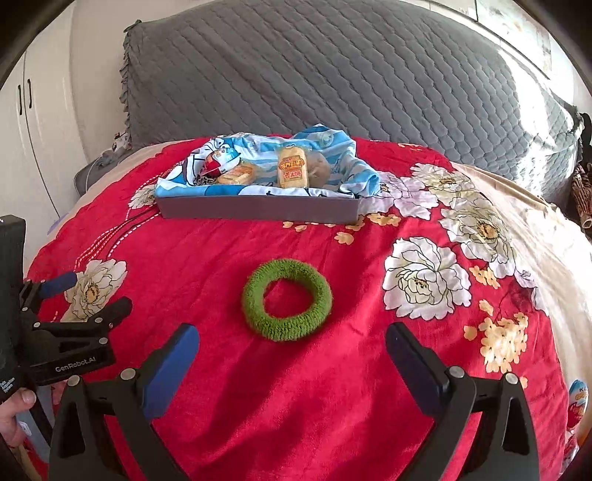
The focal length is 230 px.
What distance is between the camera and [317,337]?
0.537 ft

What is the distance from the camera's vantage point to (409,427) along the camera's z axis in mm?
112

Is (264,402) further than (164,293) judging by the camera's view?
No

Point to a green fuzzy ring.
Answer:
(287, 300)

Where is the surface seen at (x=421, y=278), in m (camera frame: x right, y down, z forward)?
(0.129, 0.020, 0.205)

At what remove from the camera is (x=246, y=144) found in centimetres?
43.4

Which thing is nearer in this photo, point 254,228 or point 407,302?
point 407,302

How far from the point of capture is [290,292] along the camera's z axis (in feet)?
0.679

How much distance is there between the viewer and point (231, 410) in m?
0.132

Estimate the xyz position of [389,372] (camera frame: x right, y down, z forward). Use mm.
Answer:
(74, 88, 150)

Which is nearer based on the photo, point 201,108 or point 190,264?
point 190,264

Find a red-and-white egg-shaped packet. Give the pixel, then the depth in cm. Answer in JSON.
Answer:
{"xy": [218, 163], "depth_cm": 33.9}

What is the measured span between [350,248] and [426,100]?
2.087ft

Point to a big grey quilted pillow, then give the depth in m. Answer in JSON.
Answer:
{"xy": [333, 74], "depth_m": 0.493}

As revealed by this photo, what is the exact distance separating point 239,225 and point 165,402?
0.245 m

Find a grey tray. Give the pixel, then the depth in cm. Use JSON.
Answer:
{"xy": [259, 209], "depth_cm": 28.8}

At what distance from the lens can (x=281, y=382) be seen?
141mm

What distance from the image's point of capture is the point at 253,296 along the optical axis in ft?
0.613

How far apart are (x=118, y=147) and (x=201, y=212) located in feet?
3.474

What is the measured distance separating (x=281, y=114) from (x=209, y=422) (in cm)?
72.2

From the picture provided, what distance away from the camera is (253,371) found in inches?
6.14
